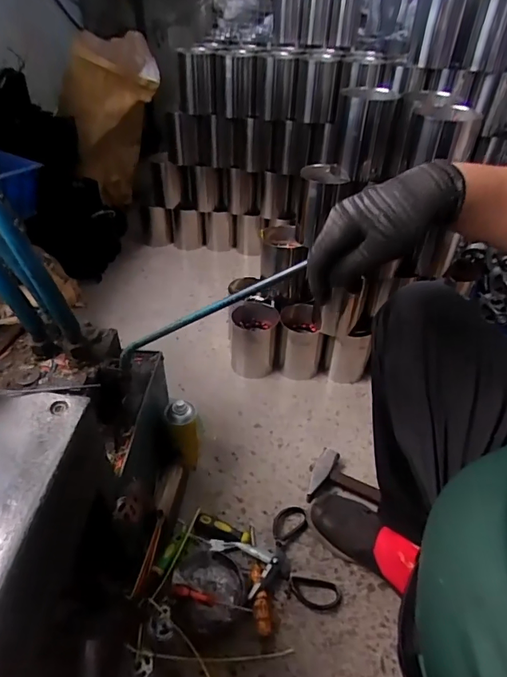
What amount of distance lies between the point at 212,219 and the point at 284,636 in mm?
1313

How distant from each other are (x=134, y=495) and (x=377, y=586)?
0.458m

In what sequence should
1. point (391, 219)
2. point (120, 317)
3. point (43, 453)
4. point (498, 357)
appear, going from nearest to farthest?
point (391, 219), point (43, 453), point (498, 357), point (120, 317)

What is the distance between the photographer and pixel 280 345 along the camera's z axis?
3.746 ft

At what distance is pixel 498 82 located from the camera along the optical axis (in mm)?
1189

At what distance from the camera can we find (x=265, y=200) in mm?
1592

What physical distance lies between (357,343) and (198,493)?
0.509 metres

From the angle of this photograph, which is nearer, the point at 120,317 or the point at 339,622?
the point at 339,622

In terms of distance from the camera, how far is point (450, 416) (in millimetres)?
530

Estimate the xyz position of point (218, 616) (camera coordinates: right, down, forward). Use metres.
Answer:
(-0.055, 0.429, 0.689)

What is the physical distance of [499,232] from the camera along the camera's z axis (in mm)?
456

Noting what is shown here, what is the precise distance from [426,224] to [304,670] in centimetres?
67.7

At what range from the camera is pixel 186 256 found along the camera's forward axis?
5.377 ft

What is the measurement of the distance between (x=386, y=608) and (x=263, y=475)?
0.324 m

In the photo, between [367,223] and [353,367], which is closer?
[367,223]

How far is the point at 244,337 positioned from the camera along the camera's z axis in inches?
43.35

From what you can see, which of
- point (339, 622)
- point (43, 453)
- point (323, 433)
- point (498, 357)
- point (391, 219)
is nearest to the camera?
point (391, 219)

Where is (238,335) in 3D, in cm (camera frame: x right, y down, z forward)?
(-3.6, -0.8, 109.9)

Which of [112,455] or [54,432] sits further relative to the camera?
[112,455]

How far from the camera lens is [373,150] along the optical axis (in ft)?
3.155

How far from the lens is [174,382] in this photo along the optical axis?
3.734ft

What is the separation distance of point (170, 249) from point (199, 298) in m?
0.338

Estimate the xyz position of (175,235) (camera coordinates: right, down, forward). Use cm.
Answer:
(-29.2, -38.7, 166.5)
